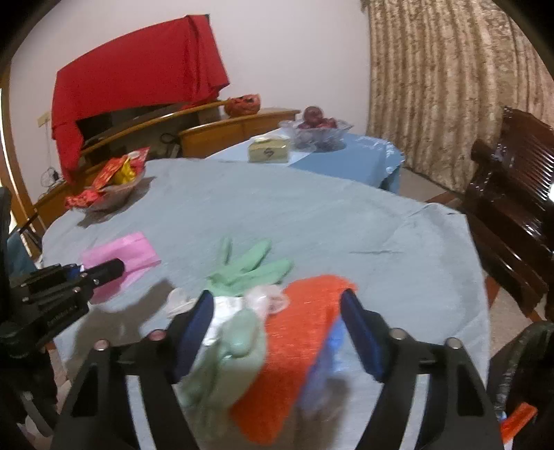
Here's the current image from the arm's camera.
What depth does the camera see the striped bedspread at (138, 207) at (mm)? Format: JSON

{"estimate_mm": null}

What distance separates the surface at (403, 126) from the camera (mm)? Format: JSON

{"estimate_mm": 1688}

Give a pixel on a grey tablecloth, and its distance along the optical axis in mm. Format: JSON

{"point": [312, 215], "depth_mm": 362}

